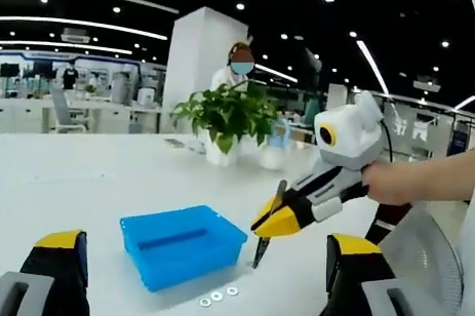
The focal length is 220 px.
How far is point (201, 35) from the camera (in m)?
3.082
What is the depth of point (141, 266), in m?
0.222
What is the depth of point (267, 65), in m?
4.868
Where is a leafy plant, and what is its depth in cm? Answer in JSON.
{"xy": [232, 114], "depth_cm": 74.3}
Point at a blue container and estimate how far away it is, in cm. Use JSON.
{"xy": [174, 247], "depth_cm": 32.3}
